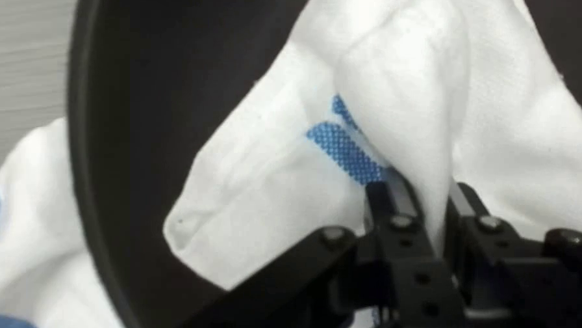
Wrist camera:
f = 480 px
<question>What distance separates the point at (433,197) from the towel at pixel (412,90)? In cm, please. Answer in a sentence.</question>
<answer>It's about 3.3 centimetres.</answer>
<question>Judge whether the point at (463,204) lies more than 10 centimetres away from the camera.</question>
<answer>yes</answer>
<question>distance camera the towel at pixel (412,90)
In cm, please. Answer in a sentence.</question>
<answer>That's 14.0 centimetres.</answer>
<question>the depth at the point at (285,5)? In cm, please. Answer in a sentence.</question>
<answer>It's about 19.6 centimetres away.</answer>
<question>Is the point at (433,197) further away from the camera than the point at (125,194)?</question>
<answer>no</answer>
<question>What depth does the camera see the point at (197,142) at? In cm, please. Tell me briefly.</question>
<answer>Close to 22.1 centimetres.</answer>
